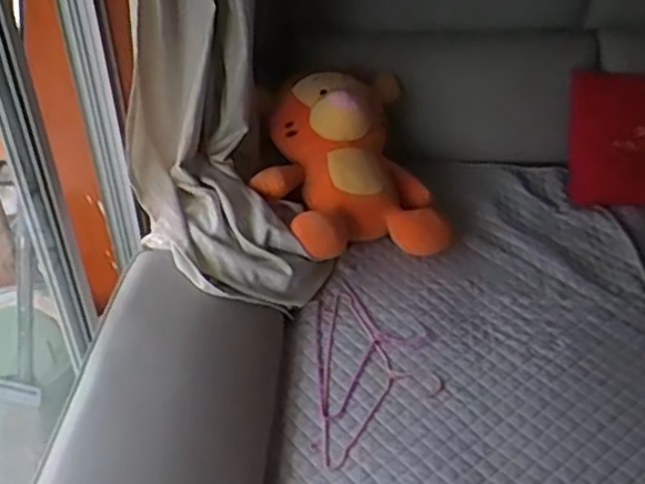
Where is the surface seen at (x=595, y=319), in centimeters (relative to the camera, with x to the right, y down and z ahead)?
(57.8, 16.4, 157.5)

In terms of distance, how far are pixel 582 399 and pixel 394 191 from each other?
63.0cm

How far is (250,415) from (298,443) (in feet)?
0.39

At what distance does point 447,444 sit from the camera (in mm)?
1304

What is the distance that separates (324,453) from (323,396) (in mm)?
132

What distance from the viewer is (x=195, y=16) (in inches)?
57.24

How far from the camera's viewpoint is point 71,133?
1.64 metres

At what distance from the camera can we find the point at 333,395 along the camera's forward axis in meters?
1.38

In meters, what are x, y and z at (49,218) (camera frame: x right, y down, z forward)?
(-0.495, -0.043, 1.291)

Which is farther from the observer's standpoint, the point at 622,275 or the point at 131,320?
the point at 622,275

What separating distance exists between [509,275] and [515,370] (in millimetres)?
304

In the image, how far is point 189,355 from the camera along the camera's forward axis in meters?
1.34

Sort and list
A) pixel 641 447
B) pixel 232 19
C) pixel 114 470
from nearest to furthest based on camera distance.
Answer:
pixel 114 470 < pixel 641 447 < pixel 232 19

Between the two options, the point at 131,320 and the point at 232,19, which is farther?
the point at 232,19

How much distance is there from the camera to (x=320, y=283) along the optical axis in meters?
1.60

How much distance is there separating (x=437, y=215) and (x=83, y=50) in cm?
88.7

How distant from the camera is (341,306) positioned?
1.57 meters

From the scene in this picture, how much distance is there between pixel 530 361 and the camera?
1.46 metres

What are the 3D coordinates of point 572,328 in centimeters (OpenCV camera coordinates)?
(51.9, 17.9, 154.3)

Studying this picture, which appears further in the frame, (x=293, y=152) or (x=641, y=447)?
(x=293, y=152)

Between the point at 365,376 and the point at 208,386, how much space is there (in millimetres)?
306

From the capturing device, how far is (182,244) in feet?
4.84

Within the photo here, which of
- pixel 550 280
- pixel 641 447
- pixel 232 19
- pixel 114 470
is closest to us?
pixel 114 470
